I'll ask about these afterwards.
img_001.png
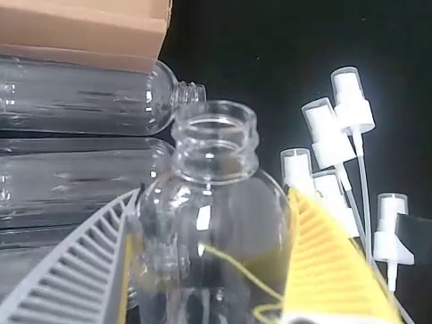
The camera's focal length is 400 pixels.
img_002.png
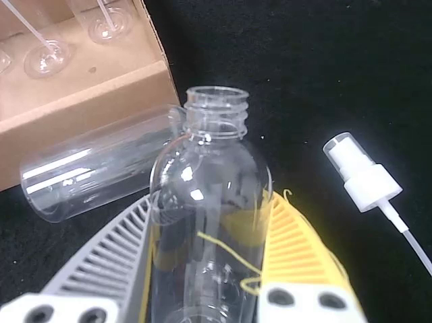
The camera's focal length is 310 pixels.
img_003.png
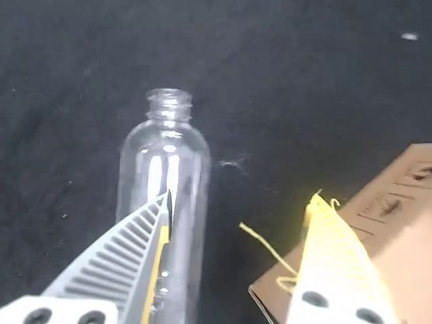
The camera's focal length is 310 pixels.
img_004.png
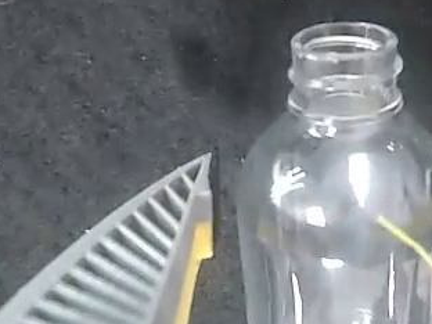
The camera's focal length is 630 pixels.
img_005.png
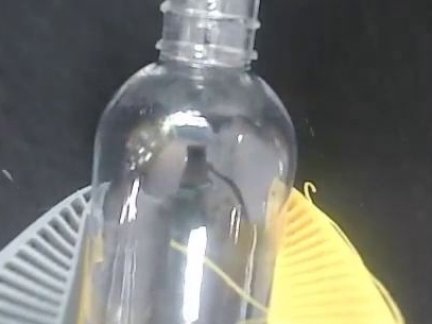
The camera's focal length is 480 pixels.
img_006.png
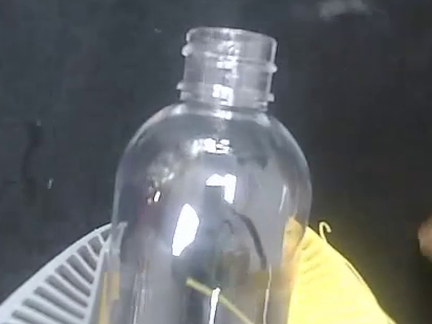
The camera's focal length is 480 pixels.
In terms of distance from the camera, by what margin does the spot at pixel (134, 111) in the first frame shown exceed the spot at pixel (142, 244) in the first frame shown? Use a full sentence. The depth of the spot at pixel (134, 111) in the first frame shown minus the depth of the spot at pixel (142, 244) in the first frame shown comes out to 101 mm.
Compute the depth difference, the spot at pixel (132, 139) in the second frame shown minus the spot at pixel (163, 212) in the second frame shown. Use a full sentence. The front-to-back separation from the spot at pixel (163, 212) in the second frame shown back to the spot at pixel (132, 139) in the second frame shown is 58 mm.
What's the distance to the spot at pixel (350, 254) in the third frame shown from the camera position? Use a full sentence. The distance between the camera and the spot at pixel (350, 254) in the third frame shown comes out to 94 mm.
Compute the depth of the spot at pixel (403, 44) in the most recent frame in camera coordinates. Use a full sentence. The photo places the spot at pixel (403, 44) in the most recent frame at a depth of 136 mm.
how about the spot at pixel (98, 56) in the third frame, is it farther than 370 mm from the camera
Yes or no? No
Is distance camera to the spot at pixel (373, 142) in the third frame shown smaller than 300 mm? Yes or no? Yes
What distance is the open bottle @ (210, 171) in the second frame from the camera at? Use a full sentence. Measured from the camera, the open bottle @ (210, 171) in the second frame is 96 mm away.
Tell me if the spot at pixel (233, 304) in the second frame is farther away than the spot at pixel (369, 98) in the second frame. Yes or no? No
